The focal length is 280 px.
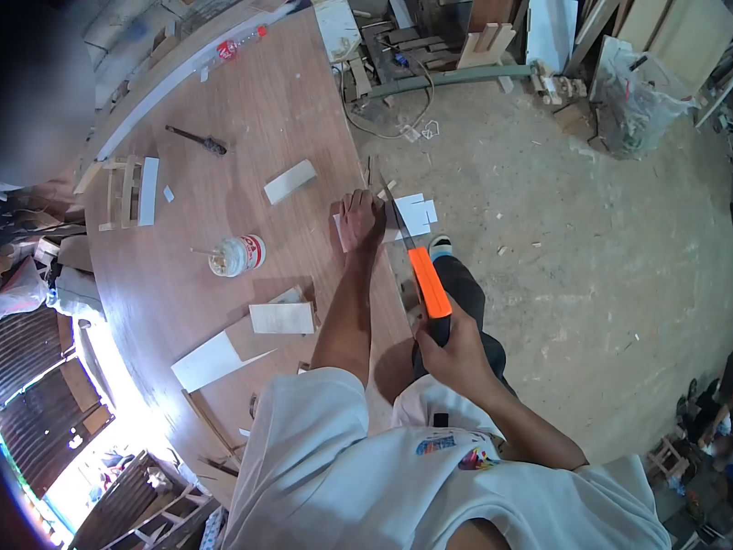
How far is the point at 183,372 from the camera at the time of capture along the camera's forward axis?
0.738 metres

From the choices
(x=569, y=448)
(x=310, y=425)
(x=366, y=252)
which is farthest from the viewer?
(x=366, y=252)

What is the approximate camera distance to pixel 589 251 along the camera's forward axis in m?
1.191

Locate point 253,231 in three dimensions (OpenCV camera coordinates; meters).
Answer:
(-0.267, -0.103, 0.620)

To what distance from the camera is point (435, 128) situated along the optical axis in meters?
1.197

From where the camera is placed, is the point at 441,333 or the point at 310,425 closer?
the point at 310,425

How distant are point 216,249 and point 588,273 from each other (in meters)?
1.691

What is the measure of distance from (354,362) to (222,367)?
54.3 cm

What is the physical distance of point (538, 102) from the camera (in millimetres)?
1068

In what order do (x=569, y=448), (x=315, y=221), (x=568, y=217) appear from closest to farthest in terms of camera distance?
(x=569, y=448) < (x=315, y=221) < (x=568, y=217)

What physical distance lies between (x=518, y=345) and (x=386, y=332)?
3.525ft

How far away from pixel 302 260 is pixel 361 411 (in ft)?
1.354

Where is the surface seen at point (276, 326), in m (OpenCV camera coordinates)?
(-0.203, 0.112, 0.602)

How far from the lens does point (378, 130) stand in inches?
48.78

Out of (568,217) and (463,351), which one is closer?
(463,351)

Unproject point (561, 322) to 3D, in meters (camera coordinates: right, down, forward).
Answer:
(1.087, 0.266, 1.293)

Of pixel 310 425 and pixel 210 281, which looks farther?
pixel 210 281

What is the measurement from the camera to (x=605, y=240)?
1157mm

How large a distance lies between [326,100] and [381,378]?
65.9 cm

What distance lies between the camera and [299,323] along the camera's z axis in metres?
0.592

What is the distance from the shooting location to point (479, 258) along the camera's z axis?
1272 mm

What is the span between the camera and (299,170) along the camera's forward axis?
0.568 meters

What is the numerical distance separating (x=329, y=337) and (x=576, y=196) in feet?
4.868
